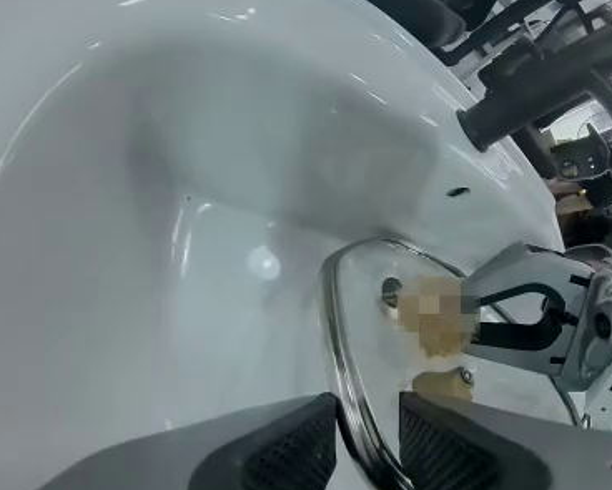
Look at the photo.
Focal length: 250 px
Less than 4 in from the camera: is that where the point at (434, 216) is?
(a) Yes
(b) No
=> (b)
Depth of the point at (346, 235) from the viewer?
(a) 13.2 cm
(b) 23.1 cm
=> (b)
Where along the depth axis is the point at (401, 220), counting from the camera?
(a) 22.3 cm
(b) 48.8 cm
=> (a)
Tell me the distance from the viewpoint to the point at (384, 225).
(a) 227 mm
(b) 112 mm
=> (a)
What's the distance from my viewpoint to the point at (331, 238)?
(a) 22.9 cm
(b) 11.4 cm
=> (a)
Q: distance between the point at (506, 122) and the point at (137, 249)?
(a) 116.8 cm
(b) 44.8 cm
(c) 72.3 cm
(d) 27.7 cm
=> (d)
